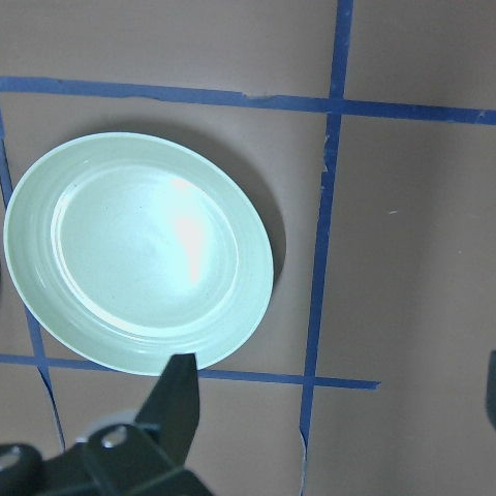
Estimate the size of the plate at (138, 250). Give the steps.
True span ~ 19.6 cm
Edges: (11, 199), (266, 308)
Span in pixels = sqrt((266 - 11)**2 + (308 - 199)**2) = 277 px
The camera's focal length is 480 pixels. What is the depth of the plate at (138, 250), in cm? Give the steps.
Depth = focal length * true span / span in pixels = 480 * 19.6 / 277 = 34.0 cm
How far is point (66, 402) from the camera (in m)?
0.44
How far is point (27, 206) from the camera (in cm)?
34.4
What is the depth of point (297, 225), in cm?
36.5
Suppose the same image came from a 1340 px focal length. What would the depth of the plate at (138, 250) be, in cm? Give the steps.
Depth = focal length * true span / span in pixels = 1340 * 19.6 / 277 = 94.8 cm
